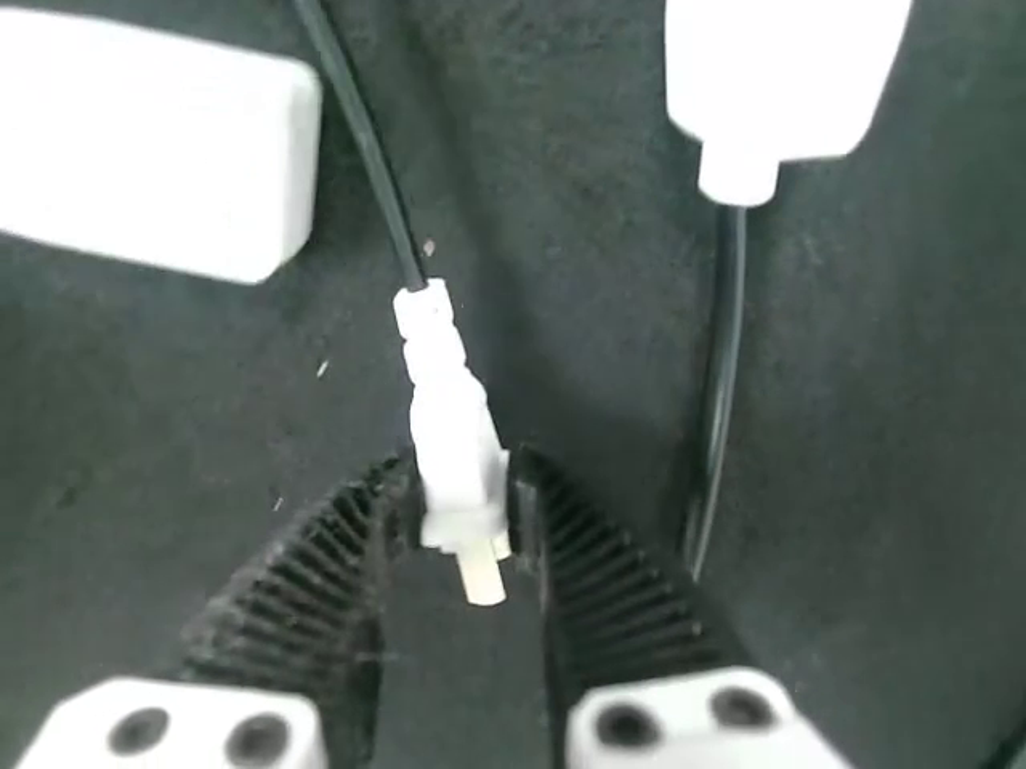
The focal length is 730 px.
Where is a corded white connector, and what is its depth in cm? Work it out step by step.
Pixel: (460, 455)
Opposite edges: (415, 447), (498, 437)
Size in the image = √((498 - 415)² + (447 - 437)²) = 84 px
Physical size ≈ 1.4 cm
Distance from the camera = focal length · physical size / size in the image = 730 · 1.4 / 84 = 12.2 cm
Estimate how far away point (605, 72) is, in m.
0.11
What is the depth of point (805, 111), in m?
0.09
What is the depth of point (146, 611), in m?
0.16
